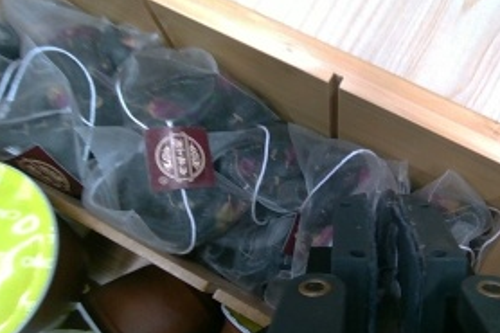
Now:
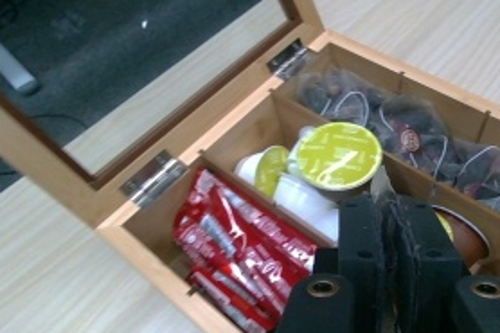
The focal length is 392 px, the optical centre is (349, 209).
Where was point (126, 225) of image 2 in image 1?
out of view
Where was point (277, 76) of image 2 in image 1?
out of view
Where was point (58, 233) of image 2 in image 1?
out of view
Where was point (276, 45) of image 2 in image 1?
out of view
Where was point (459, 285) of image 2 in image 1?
on the gripper
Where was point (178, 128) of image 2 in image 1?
out of view
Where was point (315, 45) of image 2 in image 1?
out of view
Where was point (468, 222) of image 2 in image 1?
out of view
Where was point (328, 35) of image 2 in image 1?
out of view
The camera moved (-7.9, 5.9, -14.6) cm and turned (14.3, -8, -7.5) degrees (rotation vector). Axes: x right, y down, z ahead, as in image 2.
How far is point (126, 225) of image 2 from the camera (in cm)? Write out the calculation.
Same point in image 1: out of view, so can't triangulate
Depth by eye ≈ 24.3 cm
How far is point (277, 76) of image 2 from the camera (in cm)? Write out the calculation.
Same point in image 1: out of view, so can't triangulate
Depth by eye ≈ 29.9 cm
